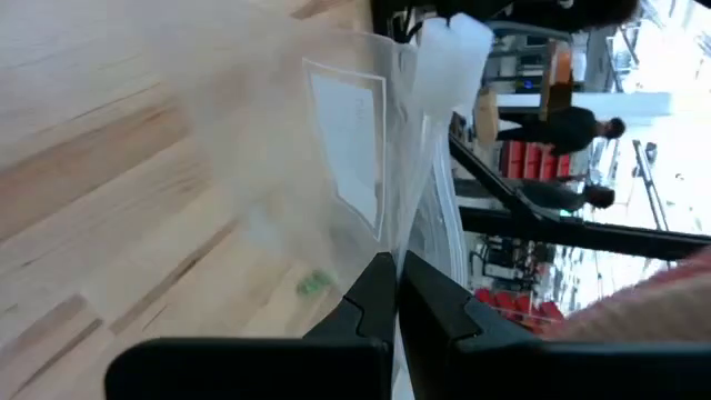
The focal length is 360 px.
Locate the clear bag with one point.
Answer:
(391,240)

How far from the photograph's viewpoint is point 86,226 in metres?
0.20

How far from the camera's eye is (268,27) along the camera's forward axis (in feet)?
1.02

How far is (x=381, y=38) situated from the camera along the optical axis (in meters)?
0.49

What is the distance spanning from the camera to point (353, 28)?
1.448 feet

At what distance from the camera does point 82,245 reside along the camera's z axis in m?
0.20

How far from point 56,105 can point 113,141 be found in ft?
0.11

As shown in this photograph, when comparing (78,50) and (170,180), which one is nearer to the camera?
(78,50)

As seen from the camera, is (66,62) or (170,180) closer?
(66,62)

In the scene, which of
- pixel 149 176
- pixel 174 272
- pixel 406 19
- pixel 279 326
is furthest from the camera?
pixel 406 19

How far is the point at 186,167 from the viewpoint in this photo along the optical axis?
25.5 cm

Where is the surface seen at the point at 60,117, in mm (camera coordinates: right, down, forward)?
(-154, -45, 184)

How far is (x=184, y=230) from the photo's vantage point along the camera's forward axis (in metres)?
0.26

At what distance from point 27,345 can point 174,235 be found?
3.75 inches

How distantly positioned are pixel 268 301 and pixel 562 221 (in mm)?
439

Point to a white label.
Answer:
(347, 132)

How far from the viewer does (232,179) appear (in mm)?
296

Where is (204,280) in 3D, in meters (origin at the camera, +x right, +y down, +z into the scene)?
(-0.121, 0.061, 0.282)

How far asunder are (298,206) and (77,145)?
0.698 feet
